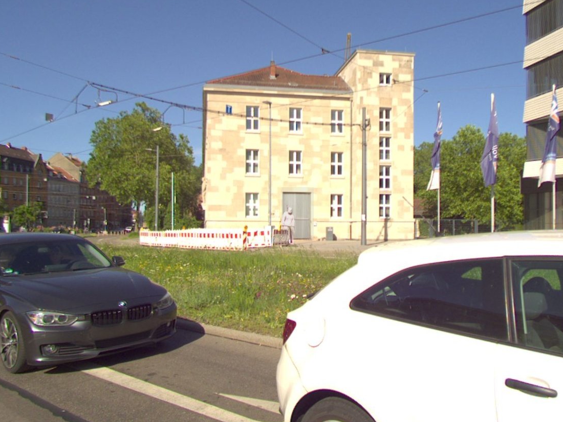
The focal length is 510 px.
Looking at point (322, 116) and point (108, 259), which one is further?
point (322, 116)

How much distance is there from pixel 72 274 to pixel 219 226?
35387mm

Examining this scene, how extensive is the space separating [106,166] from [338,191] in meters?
32.0

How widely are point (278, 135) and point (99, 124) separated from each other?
117 ft

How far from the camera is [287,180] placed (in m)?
42.5

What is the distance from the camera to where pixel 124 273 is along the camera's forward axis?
6.12 m

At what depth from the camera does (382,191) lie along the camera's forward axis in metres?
42.6

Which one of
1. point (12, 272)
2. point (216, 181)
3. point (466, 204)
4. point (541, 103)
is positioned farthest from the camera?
point (466, 204)

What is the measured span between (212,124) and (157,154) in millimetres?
33400

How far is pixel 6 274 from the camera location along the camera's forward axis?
644 cm

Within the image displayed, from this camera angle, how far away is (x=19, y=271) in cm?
679

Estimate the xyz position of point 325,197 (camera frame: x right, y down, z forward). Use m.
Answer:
(3.69, -1.07, 42.95)

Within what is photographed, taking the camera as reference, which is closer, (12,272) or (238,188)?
(12,272)

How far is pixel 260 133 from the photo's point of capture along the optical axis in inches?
1665

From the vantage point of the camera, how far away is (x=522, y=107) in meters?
34.5

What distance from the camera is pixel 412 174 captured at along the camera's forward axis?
42.7 meters

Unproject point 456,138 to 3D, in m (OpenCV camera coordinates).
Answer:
(23.78, -9.53, 69.27)

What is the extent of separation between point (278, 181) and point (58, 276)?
36.7 m

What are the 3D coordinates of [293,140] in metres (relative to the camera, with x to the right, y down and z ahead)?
(1.03, -5.69, 42.73)

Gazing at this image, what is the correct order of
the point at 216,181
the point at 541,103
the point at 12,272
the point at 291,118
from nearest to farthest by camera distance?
the point at 12,272 → the point at 541,103 → the point at 216,181 → the point at 291,118

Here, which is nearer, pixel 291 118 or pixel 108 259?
pixel 108 259

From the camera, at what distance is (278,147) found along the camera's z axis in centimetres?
4248

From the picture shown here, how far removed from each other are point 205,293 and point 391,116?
120 ft
